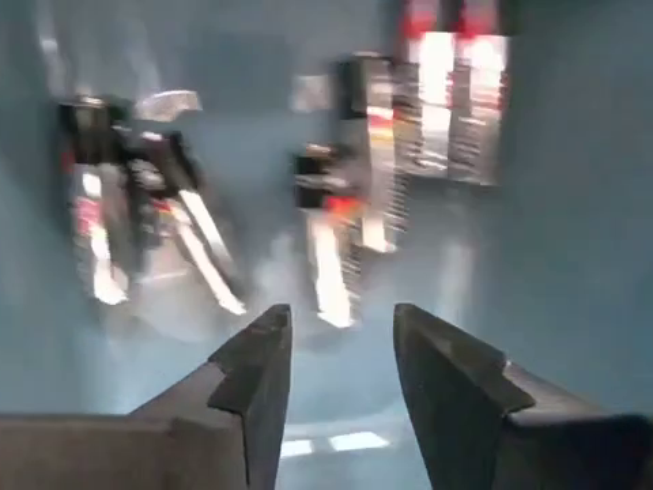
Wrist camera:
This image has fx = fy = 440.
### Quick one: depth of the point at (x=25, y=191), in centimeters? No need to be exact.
10 cm or so.

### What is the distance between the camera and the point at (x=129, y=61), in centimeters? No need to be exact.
Maybe 11 cm.

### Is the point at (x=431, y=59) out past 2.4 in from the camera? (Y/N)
Y

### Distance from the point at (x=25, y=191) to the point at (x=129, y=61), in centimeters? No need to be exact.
I'd say 4 cm.

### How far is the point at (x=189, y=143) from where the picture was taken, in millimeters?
Roughly 120 mm from the viewpoint.

